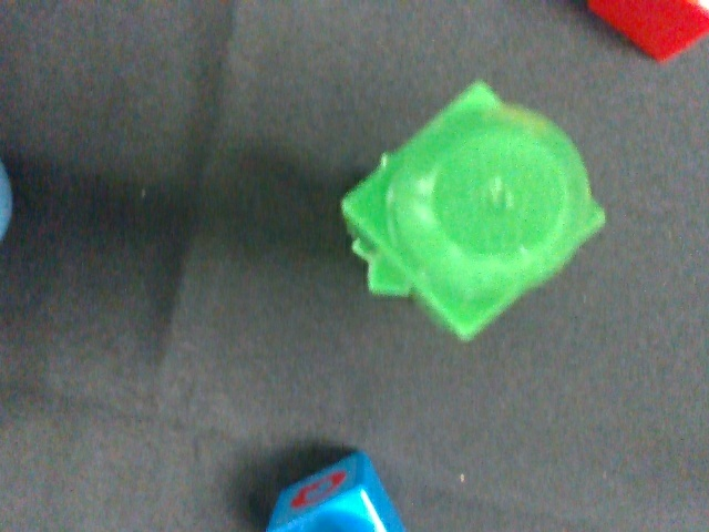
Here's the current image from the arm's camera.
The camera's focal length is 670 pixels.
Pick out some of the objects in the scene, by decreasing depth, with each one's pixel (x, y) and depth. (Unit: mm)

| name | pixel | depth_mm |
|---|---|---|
| blue round object | [6, 202] | 201 |
| blue box | [349, 495] | 185 |
| green plastic toy | [490, 200] | 89 |

